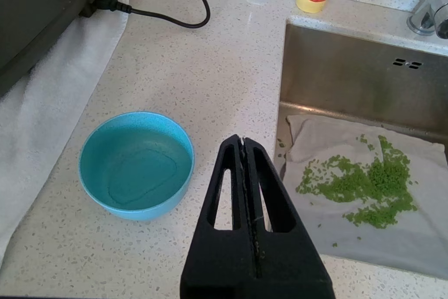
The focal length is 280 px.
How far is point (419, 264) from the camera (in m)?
0.52
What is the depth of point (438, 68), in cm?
53.1
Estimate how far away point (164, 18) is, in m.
0.45
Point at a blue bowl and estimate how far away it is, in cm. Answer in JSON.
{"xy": [135, 166], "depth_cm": 31.6}
